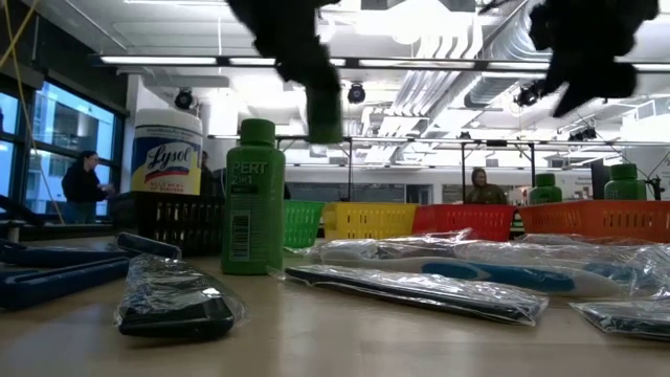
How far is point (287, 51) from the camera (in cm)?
31.7
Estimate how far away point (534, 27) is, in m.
0.424
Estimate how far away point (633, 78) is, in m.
0.403
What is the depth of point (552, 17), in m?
0.411
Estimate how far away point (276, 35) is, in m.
0.302
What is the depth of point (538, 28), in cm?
42.7
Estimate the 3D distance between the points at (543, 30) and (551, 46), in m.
0.031
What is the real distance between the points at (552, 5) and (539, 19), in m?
0.060
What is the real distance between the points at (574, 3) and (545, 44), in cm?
10.6
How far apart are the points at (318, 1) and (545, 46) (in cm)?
30.6
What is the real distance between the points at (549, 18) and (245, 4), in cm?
36.9
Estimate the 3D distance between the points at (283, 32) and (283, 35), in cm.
0.3
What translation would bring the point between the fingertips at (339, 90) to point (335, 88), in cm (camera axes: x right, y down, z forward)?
-0.4, 0.2, -1.3
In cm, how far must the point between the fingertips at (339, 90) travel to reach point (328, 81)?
2.0
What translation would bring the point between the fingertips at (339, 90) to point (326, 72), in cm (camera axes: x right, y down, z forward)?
-1.3, -1.2, -1.8
